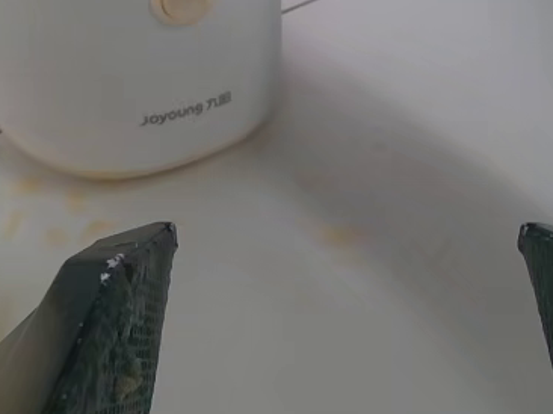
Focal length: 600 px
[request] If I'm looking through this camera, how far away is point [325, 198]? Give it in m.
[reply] 0.248 m
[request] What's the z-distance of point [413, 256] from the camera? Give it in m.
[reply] 0.227 m
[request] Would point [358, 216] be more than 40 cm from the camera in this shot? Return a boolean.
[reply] false
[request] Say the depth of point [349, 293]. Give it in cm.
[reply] 21.3 cm
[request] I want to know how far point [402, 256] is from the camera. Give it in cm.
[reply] 22.7 cm
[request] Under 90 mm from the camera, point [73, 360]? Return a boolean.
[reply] true
